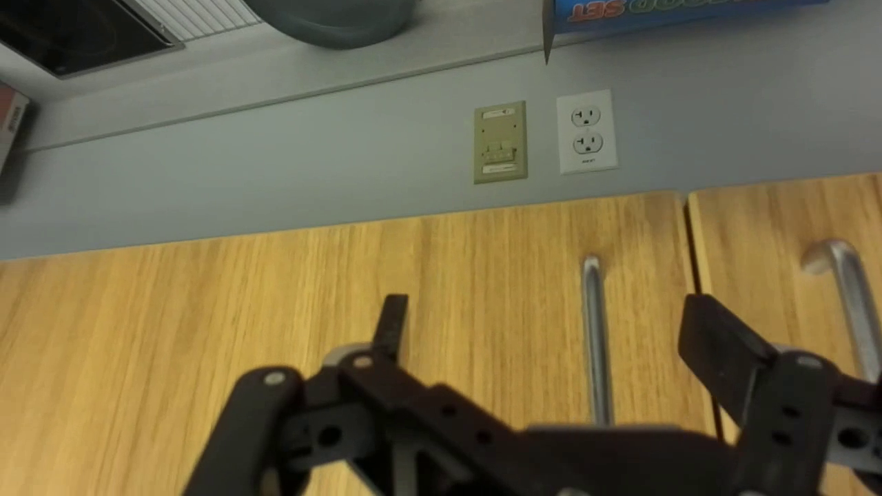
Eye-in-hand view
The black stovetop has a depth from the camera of 86.2cm.
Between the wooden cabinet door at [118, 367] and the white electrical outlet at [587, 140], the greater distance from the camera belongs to the white electrical outlet.
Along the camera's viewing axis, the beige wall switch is 67.7cm out.
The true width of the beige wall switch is 6.9cm.
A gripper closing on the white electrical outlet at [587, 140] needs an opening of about 6.7cm.
